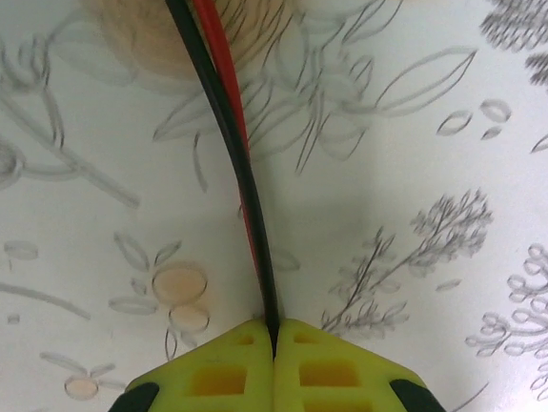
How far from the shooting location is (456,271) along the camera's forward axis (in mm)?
90

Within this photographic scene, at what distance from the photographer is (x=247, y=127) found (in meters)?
0.074

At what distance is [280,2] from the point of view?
66mm

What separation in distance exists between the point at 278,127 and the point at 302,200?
0.055 feet

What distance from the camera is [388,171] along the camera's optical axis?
0.079m

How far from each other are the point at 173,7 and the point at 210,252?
5.0 cm

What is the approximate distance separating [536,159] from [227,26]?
71mm

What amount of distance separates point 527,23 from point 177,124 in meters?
0.070

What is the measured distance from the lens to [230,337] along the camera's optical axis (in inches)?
3.18

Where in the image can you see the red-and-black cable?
(238, 153)

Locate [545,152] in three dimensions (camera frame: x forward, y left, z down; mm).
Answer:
(80, -59, -12)

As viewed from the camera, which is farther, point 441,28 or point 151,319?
point 151,319

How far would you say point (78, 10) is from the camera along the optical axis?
0.064 meters

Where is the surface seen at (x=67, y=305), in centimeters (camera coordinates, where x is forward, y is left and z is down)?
(8.7, 4.9, 2.4)

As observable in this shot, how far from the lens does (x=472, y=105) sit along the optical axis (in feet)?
0.247

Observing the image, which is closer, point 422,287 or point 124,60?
point 124,60

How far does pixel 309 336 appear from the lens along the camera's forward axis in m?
0.082
